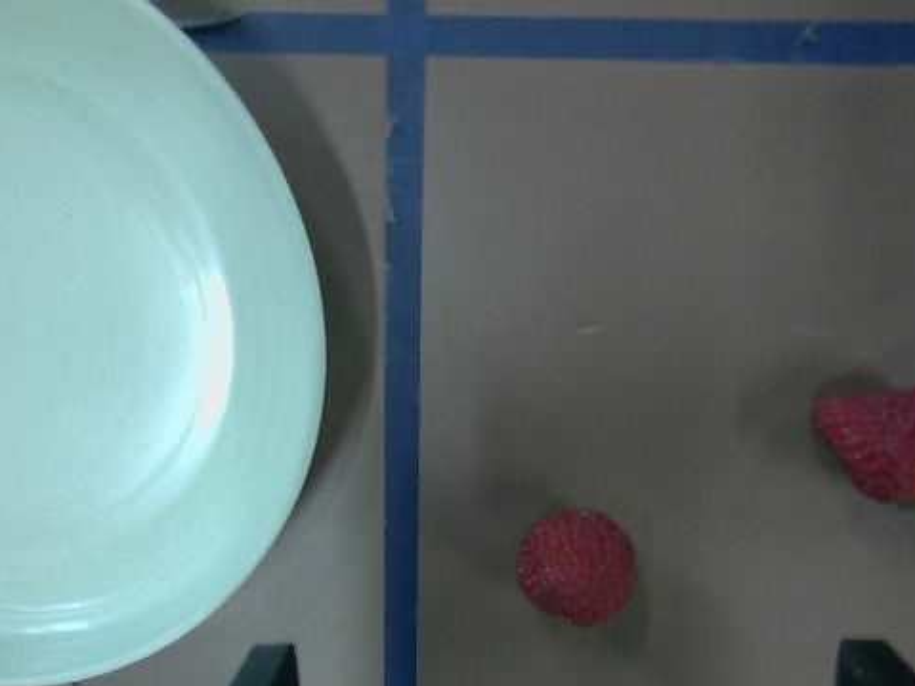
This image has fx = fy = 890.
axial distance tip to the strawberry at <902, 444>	6.5 centimetres
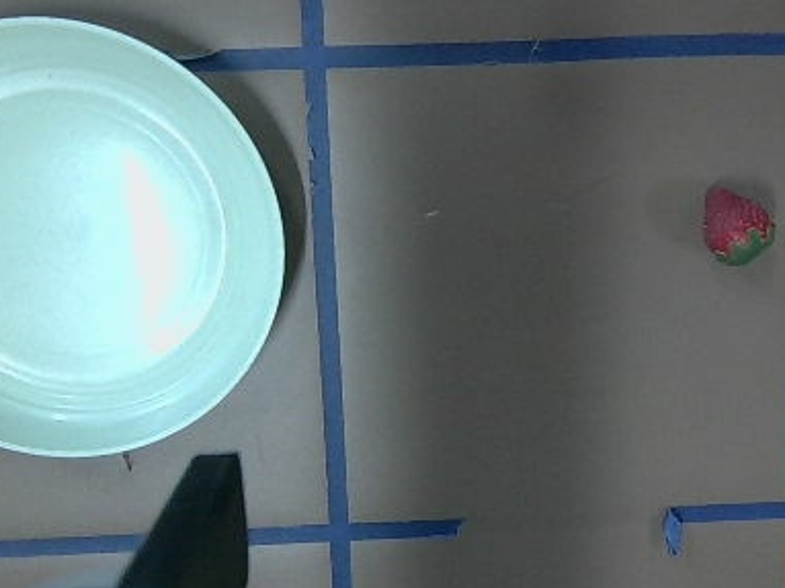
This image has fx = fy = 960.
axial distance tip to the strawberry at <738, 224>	27.4 centimetres
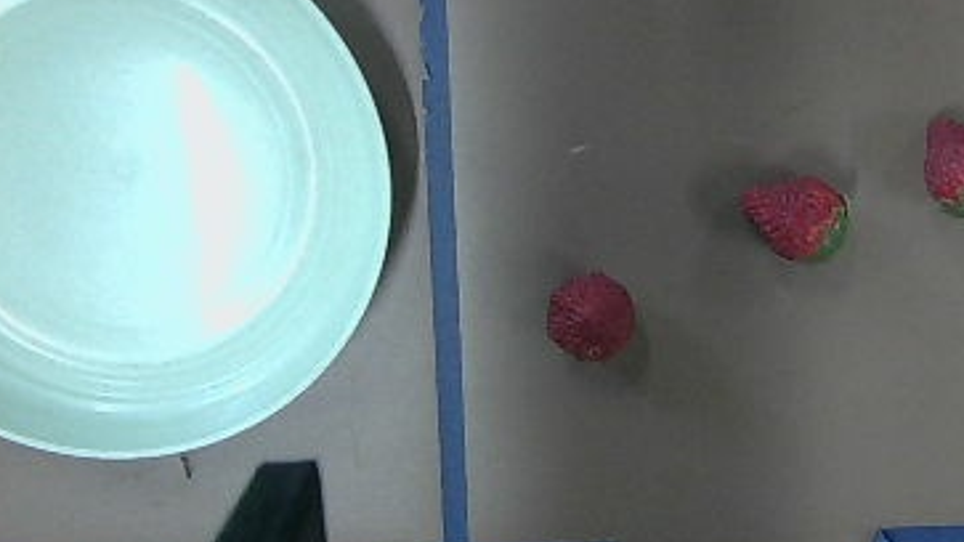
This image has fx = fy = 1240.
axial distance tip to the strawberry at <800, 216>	27.9 centimetres
